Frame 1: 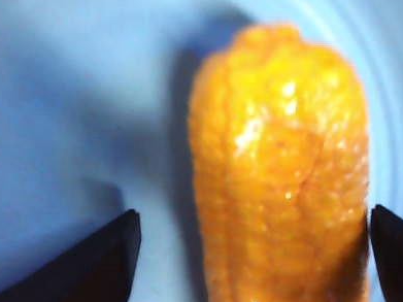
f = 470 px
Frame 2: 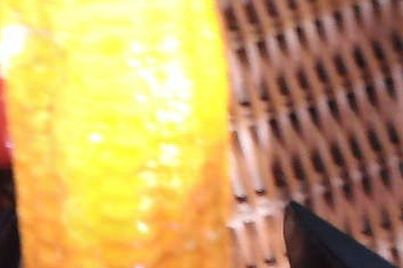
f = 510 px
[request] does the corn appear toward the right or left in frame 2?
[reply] left
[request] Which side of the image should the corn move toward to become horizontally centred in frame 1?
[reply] left
